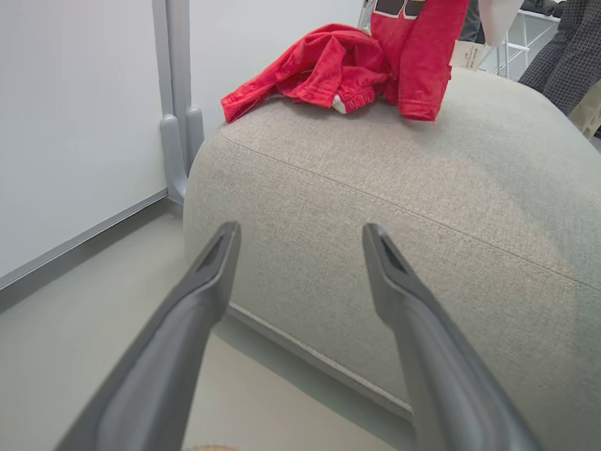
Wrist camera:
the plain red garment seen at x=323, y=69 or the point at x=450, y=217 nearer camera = the point at x=450, y=217
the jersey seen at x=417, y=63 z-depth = 32.0cm
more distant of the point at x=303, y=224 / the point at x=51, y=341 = the point at x=51, y=341
